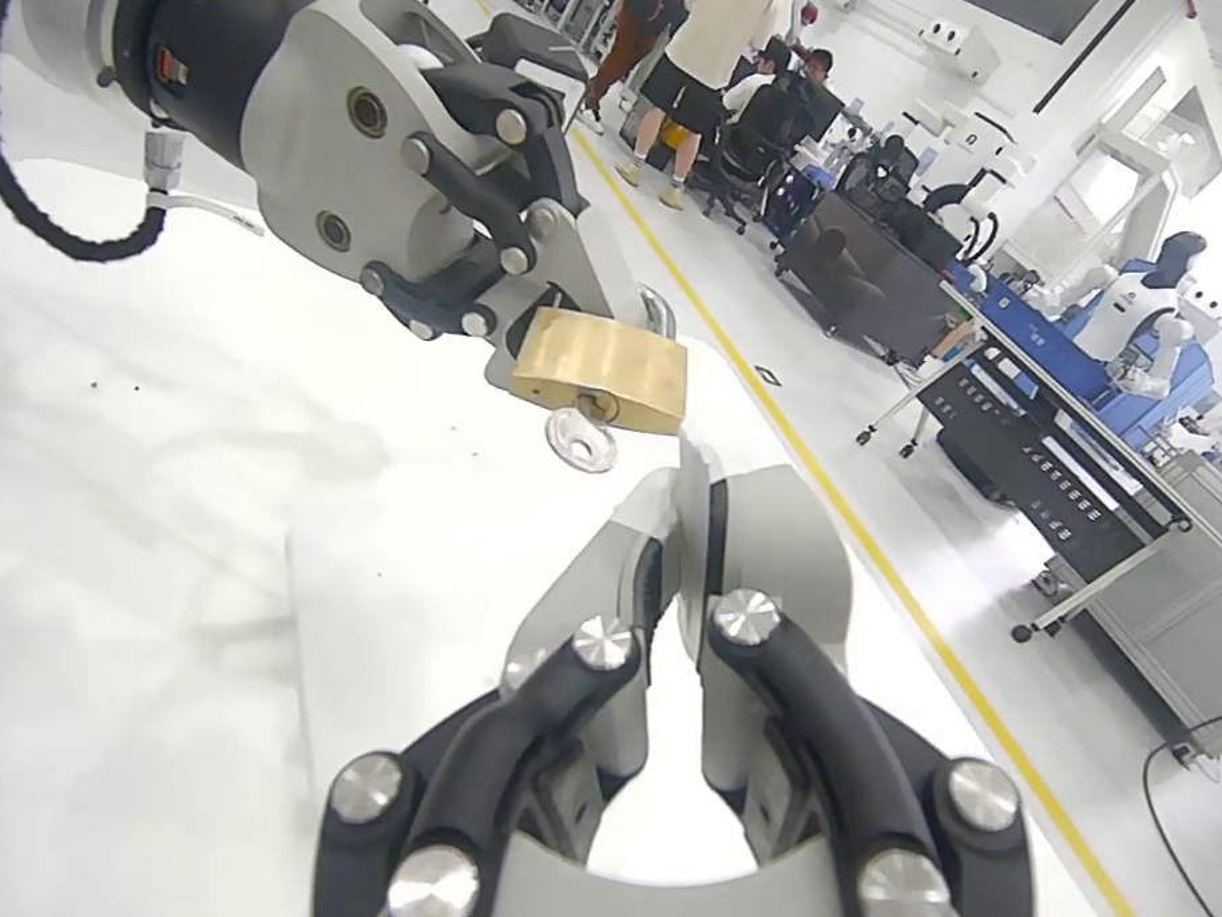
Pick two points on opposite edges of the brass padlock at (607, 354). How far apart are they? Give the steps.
Real size ≈ 2.9 cm
Endpoints: (591, 417), (617, 320)
Size in pixels = √((617 - 591)² + (417 - 320)²) = 100 px
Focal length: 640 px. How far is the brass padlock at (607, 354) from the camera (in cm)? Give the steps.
Distance = focal length × real size / size in pixels = 640 × 2.9 / 100 = 18.6 cm
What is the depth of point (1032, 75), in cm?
548.8
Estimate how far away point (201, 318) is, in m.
0.345
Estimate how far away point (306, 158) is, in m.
0.167
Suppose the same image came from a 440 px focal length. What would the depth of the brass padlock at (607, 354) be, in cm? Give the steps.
Distance = focal length × real size / size in pixels = 440 × 2.9 / 100 = 12.8 cm
